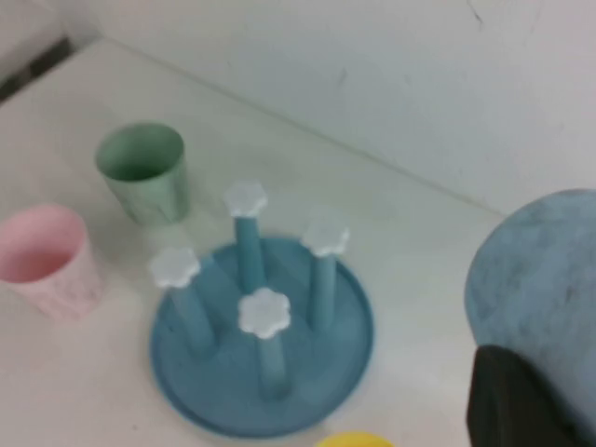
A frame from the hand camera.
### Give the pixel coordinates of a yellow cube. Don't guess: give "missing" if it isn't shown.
missing

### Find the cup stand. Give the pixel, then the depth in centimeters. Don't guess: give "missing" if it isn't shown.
column 334, row 364, 47.0 cm

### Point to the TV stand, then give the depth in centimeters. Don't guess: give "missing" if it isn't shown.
missing

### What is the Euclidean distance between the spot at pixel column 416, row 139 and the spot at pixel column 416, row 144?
0.8 cm

